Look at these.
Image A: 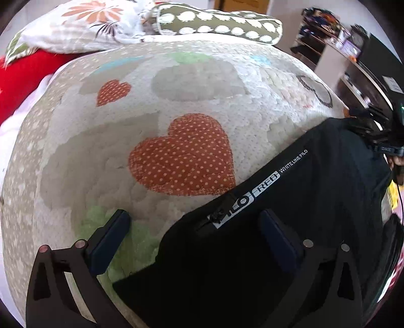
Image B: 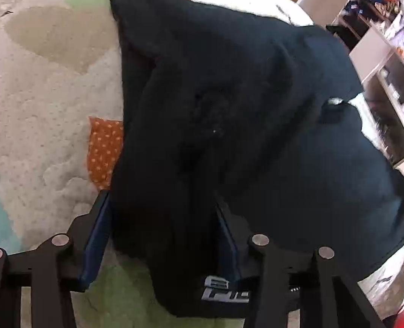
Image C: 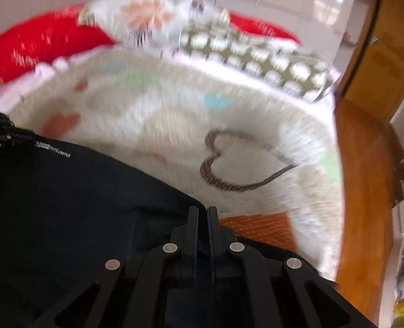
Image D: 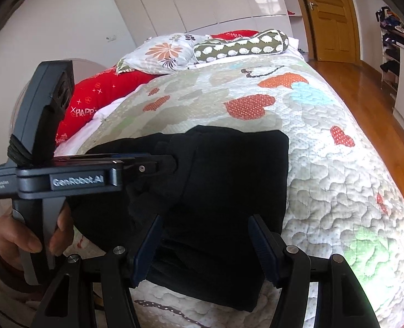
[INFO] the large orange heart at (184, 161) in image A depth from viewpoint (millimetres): 130
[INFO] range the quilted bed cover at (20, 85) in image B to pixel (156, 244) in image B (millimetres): 139
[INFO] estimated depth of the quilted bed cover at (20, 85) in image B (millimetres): 119
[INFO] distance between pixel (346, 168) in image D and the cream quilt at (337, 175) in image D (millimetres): 20
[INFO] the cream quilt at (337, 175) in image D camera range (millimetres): 147
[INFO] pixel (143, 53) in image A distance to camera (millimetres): 226
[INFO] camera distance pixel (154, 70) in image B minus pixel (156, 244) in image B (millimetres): 49
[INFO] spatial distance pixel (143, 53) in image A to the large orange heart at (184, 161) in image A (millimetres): 245
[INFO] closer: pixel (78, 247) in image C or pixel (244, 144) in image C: pixel (78, 247) in image C
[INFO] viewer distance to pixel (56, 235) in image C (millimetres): 147
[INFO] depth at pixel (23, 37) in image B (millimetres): 135
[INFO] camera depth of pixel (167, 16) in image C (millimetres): 473
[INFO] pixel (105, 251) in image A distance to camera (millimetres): 68
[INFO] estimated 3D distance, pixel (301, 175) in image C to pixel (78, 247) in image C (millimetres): 286
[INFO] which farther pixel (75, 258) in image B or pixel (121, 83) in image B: pixel (121, 83) in image B
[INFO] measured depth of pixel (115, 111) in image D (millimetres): 611
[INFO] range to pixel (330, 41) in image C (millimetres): 1134
